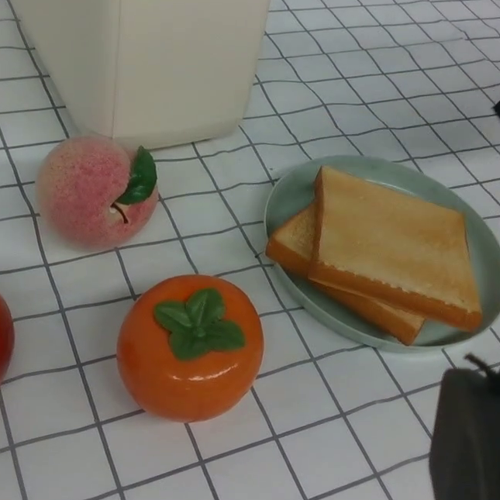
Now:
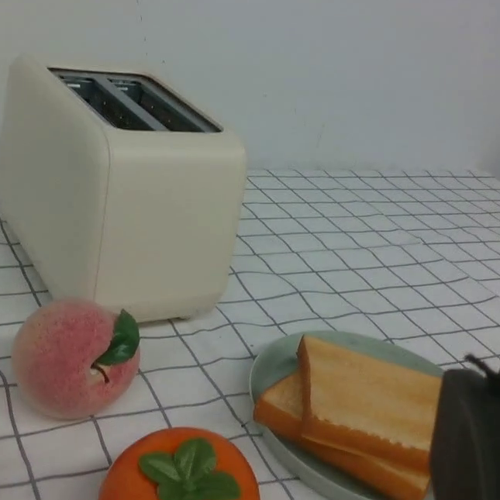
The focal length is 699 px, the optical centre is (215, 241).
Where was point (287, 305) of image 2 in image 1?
[311, 120]
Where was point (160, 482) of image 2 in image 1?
[173, 330]
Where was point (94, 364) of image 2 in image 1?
[113, 204]
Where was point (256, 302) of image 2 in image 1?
[279, 117]
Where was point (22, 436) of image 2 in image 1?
[51, 265]
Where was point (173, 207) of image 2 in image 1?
[192, 37]
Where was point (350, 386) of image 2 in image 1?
[360, 226]
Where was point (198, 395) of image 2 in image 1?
[215, 223]
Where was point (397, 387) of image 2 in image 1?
[407, 227]
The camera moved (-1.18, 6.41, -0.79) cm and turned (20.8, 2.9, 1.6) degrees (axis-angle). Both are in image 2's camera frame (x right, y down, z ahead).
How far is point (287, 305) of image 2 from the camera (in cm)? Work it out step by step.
In image 1: (311, 120)
Lens distortion: small
With the camera's turn undone = (311, 120) rotated by (-20.8, -2.9, -1.6) degrees = (275, 374)
Disparity in y = 374 - 305 = 69 px
Pixels from centre = 374 - 241 = 133 px
Depth = (focal length × move down - pixels from centre × move ahead) / disparity = (699 × 6.41 - 133 × (-0.79)) / 69 = (4480.59 - (-105.07)) / 69 = 4585.66 / 69 = 66.5 cm
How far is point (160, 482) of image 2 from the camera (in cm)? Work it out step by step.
In image 1: (173, 330)
Lens distortion: small
With the camera's turn undone = (173, 330) rotated by (-20.8, -2.9, -1.6) degrees = (136, 617)
Disparity in y = 617 - 482 = 135 px
Pixels from centre = 617 - 241 = 376 px
Depth = (focal length × move down - pixels from centre × move ahead) / disparity = (699 × 6.41 - 376 × (-0.79)) / 135 = (4480.59 - (-297.04)) / 135 = 4777.63 / 135 = 35.4 cm
